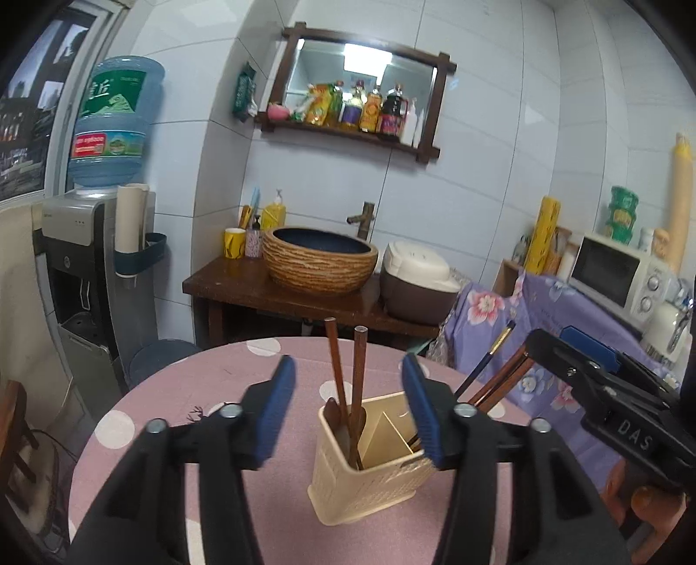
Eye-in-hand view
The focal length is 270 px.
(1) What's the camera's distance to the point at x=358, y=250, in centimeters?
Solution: Roughly 95.7 cm from the viewpoint.
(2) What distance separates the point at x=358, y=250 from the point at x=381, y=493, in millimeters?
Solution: approx 830 mm
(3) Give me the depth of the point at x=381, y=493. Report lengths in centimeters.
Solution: Around 20.2 cm.
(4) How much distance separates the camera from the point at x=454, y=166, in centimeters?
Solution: Around 100.9 cm.
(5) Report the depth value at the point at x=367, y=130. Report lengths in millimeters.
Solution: Maybe 876 mm.
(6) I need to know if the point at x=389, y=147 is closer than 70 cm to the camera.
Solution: no
